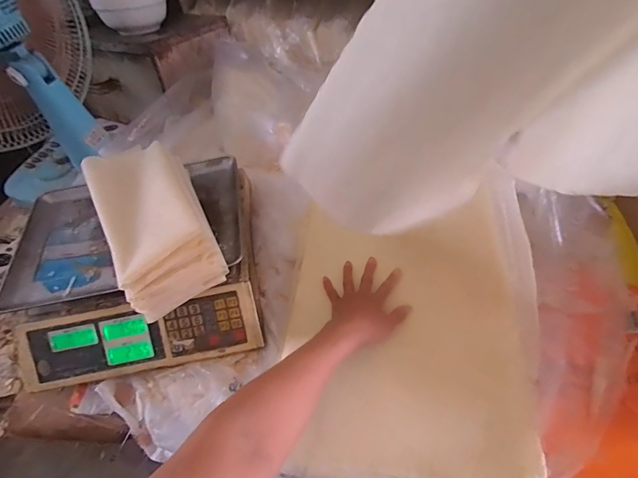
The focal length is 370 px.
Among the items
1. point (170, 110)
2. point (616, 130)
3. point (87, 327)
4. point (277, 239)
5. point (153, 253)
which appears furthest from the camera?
point (170, 110)

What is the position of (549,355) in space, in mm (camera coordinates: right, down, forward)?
(308, 156, 477)

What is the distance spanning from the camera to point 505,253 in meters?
0.494

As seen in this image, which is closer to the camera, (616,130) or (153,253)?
(616,130)

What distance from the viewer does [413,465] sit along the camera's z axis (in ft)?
1.441

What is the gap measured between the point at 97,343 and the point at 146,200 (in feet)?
0.703

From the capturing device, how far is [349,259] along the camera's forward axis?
627 mm

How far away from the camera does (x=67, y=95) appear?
680 millimetres

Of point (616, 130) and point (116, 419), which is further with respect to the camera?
point (116, 419)

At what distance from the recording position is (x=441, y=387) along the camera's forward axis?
1.604 ft

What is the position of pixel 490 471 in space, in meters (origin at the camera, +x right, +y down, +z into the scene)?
(0.201, 0.274, 0.415)

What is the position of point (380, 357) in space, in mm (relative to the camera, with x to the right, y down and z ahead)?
(88, 170, 518)

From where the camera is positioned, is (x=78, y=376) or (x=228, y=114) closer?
(x=78, y=376)

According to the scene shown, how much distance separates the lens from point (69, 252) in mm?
568

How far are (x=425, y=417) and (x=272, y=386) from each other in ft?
0.759

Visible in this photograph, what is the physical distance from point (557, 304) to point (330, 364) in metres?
0.361

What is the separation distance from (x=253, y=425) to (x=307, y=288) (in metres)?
0.276

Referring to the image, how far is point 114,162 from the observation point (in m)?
0.551

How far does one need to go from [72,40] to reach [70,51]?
0.073ft

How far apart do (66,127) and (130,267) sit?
0.479 metres

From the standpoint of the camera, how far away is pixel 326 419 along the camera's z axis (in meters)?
0.472

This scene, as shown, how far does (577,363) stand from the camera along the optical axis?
18.69 inches

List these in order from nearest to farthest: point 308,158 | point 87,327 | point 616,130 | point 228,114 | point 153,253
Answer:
point 616,130 → point 308,158 → point 153,253 → point 87,327 → point 228,114
